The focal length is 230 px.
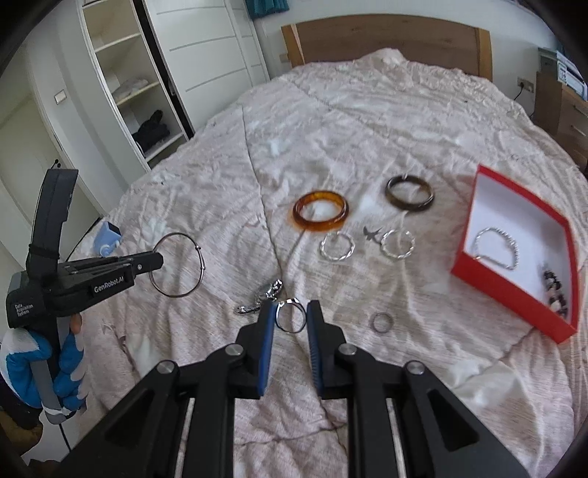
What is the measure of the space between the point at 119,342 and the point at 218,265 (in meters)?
0.207

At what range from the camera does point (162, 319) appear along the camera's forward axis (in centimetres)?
25.4

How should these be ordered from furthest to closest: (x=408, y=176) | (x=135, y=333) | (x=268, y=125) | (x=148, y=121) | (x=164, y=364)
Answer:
(x=148, y=121), (x=268, y=125), (x=408, y=176), (x=135, y=333), (x=164, y=364)

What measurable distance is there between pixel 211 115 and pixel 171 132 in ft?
0.906

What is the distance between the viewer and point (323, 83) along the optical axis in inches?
33.59

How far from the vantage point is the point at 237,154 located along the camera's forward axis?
0.509 metres

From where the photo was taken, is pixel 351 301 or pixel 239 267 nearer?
pixel 351 301

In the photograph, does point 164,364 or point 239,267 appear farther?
point 239,267

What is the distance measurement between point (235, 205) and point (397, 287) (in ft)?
0.868

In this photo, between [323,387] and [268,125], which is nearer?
[323,387]

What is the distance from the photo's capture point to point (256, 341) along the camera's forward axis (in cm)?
8.2

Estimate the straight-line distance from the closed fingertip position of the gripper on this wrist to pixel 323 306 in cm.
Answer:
9.7

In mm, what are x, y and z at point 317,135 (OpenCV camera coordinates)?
(59, -253, 463)

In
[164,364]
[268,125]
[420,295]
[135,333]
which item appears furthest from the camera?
[268,125]

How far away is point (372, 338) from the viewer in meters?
0.184

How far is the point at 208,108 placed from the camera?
113.2cm

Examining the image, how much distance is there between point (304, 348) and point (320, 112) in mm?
615

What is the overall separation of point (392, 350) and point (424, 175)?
0.901 feet

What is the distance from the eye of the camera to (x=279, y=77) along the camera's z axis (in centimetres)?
107.4

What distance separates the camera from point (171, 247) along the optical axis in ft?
1.103

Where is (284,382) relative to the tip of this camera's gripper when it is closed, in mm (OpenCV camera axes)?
(-8, 89, 55)

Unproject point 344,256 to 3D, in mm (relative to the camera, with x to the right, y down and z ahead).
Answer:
(59, 9, 249)

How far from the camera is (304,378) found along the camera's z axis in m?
0.181

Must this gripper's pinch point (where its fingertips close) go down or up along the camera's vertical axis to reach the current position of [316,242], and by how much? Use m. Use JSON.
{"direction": "up", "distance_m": 0.043}

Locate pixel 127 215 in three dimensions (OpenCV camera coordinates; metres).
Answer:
(-0.442, -0.088, 0.490)

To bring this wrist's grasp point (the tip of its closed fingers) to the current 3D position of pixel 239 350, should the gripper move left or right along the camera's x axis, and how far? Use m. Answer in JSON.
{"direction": "left", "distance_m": 0.020}

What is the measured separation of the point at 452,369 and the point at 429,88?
3.516ft
